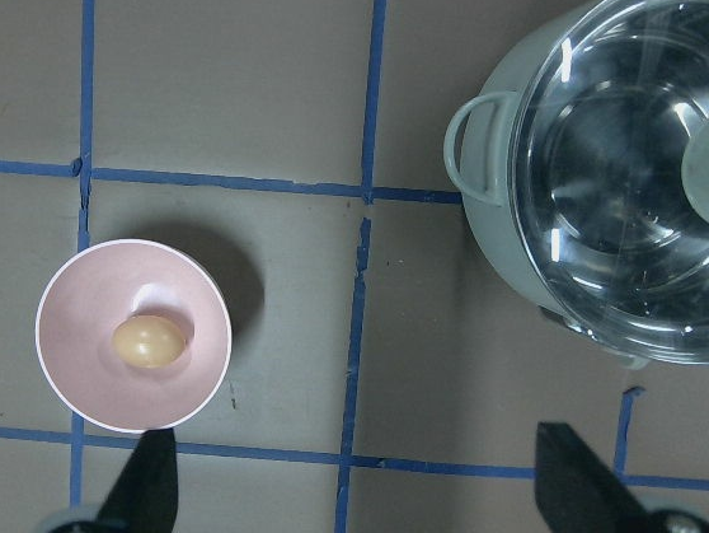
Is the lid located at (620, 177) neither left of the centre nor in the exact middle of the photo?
yes
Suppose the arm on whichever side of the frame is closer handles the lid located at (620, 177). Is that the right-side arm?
yes
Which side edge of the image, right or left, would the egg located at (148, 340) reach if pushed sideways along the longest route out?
right
